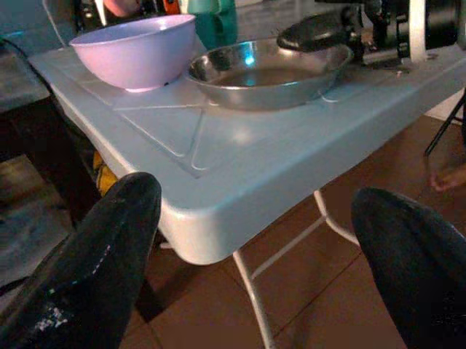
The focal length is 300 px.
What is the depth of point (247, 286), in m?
0.741
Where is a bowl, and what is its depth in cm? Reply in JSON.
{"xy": [138, 56], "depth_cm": 30.4}
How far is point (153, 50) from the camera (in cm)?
30.3
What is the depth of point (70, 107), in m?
0.377
